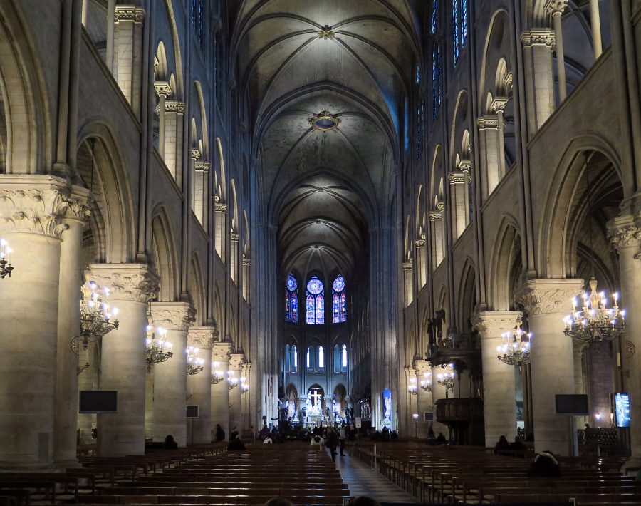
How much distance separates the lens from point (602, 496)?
27.3 feet

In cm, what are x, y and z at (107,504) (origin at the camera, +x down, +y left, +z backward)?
(254, 215, -759)

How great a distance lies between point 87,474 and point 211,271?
1846 cm

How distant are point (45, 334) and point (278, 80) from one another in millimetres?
35463

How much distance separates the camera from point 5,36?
11.3 m

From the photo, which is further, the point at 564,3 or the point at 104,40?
the point at 104,40

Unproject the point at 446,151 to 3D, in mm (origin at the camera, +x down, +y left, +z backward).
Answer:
(-4103, -5082, -30375)

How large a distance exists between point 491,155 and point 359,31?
63.4ft

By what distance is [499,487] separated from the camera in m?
9.71

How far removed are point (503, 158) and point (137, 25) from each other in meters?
11.9

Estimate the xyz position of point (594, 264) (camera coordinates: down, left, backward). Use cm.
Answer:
(53, -1245, -3416)

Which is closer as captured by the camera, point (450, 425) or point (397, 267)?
point (450, 425)

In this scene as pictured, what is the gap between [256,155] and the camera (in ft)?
155

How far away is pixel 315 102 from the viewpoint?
49438mm

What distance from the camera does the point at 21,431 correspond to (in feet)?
36.4

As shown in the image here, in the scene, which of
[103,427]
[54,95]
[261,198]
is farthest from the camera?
[261,198]

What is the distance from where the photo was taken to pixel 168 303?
75.2 feet

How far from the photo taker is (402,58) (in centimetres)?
4103

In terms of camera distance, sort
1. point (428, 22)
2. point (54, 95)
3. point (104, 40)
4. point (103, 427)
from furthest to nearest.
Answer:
1. point (428, 22)
2. point (104, 40)
3. point (103, 427)
4. point (54, 95)

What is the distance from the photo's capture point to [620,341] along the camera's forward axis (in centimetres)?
3183

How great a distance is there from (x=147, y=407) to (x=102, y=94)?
27.0 metres

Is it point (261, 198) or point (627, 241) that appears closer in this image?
point (627, 241)

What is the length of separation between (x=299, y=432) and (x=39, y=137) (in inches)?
1751
